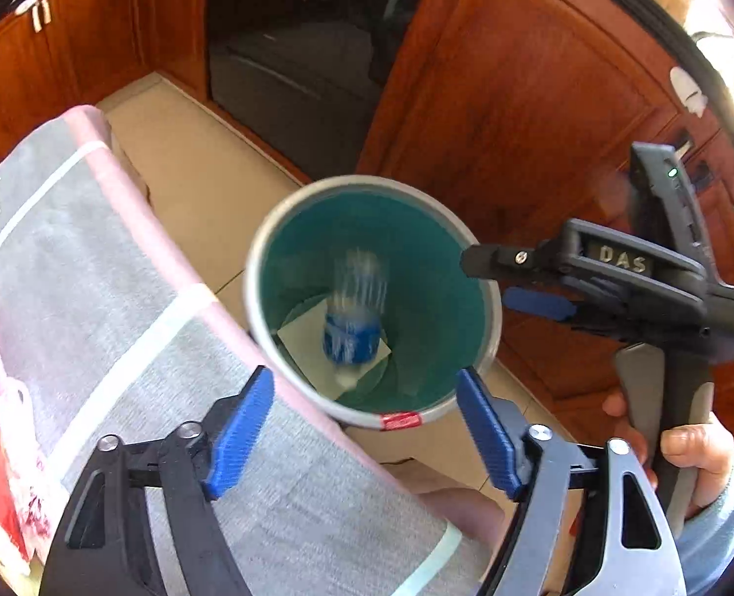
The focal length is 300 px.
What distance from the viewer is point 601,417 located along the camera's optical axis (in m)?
0.524

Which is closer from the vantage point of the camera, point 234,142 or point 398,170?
point 398,170

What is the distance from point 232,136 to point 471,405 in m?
0.989

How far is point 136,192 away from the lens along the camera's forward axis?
0.569 feet

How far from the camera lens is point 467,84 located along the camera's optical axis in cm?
30.2

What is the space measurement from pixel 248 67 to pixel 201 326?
2.240ft

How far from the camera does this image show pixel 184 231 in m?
0.647

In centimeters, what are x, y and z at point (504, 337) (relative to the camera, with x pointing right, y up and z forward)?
(29.6, -8.6, 60.1)

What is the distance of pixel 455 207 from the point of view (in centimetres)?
46.5

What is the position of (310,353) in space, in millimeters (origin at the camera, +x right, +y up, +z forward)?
(-87, -85, 455)

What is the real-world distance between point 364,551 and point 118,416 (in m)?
0.151

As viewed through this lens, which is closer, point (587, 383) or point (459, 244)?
point (459, 244)

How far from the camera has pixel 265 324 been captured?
205 mm

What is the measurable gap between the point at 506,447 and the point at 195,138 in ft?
3.420

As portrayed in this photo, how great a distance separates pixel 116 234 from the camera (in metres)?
0.144

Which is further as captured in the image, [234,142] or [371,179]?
[234,142]

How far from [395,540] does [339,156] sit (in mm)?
607

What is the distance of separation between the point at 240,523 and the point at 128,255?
0.547 feet

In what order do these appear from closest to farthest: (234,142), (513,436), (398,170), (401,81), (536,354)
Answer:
(513,436), (401,81), (398,170), (536,354), (234,142)

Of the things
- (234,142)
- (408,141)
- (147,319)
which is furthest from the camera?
(234,142)

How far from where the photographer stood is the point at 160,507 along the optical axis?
10.1cm

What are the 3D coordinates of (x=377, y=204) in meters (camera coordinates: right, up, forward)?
(0.011, 0.096, 0.302)

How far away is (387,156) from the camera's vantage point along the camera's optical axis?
47.8 centimetres
